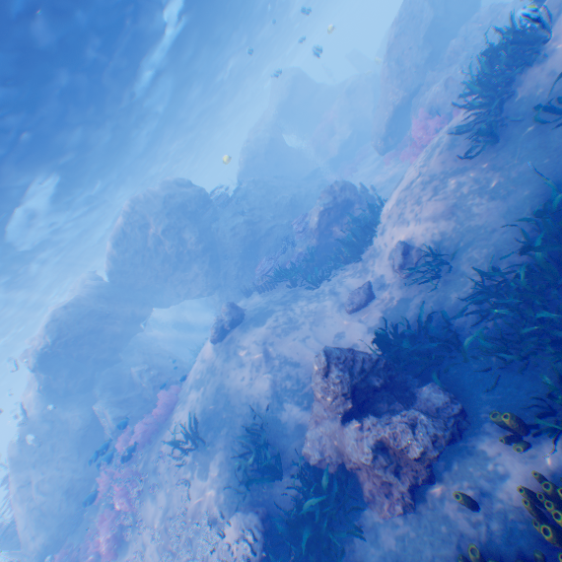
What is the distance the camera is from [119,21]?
1166 cm

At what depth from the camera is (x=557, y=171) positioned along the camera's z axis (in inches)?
268

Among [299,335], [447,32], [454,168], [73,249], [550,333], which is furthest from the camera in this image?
[73,249]

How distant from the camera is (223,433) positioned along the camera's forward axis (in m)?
10.1

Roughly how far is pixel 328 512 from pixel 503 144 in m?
9.71

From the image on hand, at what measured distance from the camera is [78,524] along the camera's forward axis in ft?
41.9

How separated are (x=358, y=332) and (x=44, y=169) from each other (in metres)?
15.4

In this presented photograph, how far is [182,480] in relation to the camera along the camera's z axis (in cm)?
1022

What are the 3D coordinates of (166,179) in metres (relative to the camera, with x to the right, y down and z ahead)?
(-7.15, -6.29, 19.87)

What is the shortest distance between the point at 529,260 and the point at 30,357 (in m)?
19.7

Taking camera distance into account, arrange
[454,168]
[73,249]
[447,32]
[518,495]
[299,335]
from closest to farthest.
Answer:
[518,495]
[454,168]
[299,335]
[447,32]
[73,249]

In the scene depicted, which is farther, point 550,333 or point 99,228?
point 99,228

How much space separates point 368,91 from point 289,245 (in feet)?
66.4

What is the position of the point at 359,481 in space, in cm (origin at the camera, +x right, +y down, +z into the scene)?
(162, 413, 642)

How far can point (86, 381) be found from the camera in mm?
16508

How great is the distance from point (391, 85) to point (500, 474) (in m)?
18.8

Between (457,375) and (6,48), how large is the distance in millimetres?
14065

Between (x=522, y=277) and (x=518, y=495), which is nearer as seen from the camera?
(x=518, y=495)

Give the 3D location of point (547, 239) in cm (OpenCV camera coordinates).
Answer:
(522, -82, 611)

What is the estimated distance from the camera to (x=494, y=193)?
7938 millimetres

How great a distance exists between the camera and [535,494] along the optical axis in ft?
13.1

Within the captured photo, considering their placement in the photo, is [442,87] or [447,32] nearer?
[442,87]

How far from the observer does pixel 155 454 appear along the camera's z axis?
1178 cm
